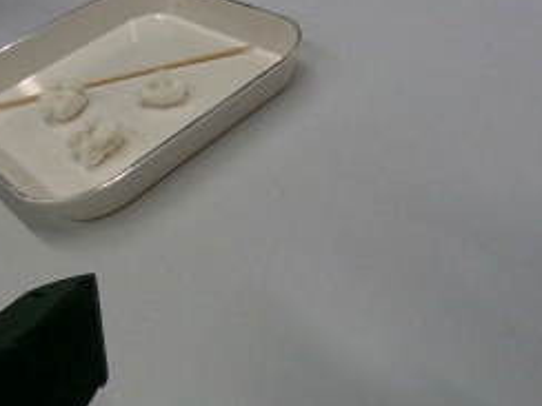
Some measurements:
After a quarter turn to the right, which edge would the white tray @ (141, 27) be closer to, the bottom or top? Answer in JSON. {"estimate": "top"}
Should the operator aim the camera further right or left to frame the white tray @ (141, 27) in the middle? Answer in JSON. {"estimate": "left"}
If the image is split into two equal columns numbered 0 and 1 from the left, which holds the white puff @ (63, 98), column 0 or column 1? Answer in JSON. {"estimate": "column 0"}
